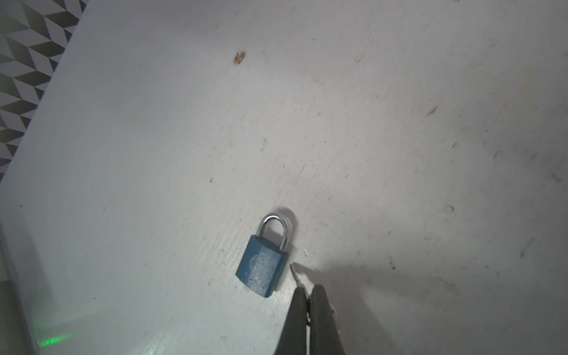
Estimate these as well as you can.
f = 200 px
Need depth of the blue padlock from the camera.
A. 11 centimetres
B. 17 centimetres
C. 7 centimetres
A. 11 centimetres
